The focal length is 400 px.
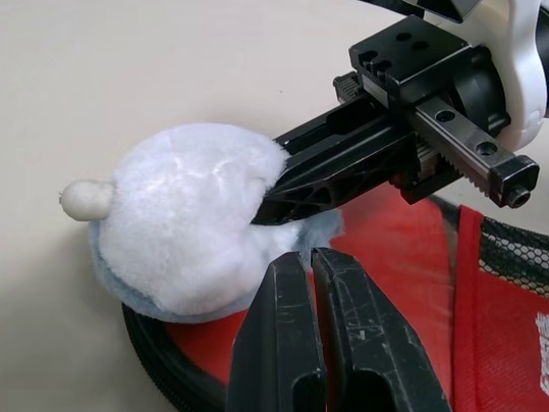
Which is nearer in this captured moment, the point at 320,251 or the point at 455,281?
the point at 320,251

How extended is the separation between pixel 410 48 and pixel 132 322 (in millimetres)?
147

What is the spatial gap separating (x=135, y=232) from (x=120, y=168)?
0.024m

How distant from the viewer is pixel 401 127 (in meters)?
0.145

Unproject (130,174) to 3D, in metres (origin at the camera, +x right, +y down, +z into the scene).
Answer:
(-0.045, -0.010, 0.126)

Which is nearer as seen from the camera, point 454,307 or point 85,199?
point 85,199

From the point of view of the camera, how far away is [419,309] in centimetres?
17.8

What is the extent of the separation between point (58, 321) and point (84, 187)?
0.078 meters

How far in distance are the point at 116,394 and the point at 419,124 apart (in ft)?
0.487

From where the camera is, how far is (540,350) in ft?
0.536

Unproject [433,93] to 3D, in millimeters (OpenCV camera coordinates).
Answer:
(54, -38, 136)

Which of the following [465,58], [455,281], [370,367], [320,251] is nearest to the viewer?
[370,367]

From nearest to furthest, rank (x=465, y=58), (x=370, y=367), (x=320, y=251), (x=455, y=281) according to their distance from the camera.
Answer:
(x=370, y=367), (x=320, y=251), (x=465, y=58), (x=455, y=281)

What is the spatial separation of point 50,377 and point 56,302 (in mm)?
33

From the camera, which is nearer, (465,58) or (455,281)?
(465,58)

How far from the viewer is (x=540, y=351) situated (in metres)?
0.163

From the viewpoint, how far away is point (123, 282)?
0.128 m

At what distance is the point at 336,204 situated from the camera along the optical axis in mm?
155

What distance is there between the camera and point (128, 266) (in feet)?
0.402

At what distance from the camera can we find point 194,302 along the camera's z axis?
0.409 ft

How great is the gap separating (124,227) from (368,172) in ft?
0.288

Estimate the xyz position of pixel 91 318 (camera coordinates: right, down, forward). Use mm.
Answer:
(-78, 48, 167)

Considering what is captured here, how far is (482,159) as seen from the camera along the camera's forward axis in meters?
0.117
